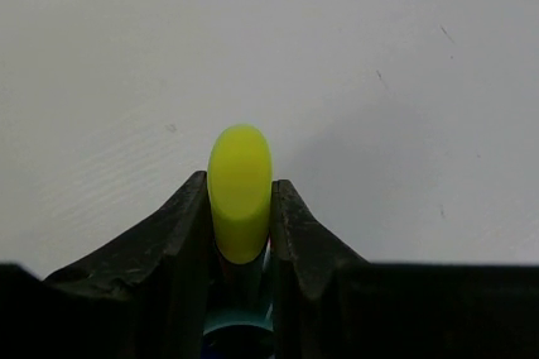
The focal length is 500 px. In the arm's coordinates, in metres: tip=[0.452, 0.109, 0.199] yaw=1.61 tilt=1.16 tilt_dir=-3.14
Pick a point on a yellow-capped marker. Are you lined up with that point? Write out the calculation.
Yellow-capped marker: pixel (240, 166)
Where the gripper would land, going straight down: (241, 188)
Error right in the picture ≈ -0.001 m
Error up in the picture ≈ 0.000 m
Picture right, in the arm's axes = (cos(yaw), sin(yaw)) = (cos(1.61), sin(1.61)) = (-0.039, 0.999)
Picture up, in the arm's axes = (-sin(yaw), cos(yaw)) = (-0.999, -0.039)
Move = error right * picture right + error up * picture up = -0.001 * (-0.039, 0.999) + 0.000 * (-0.999, -0.039) = (0.000, -0.001) m
New position = tip + move = (0.452, 0.109) + (0.000, -0.001) = (0.452, 0.108) m
Distance to move = sqrt(0.000^2 + (-0.001)^2) = 0.001 m
Lined up (within 0.02 m)? 0.001 < 0.02, so yes
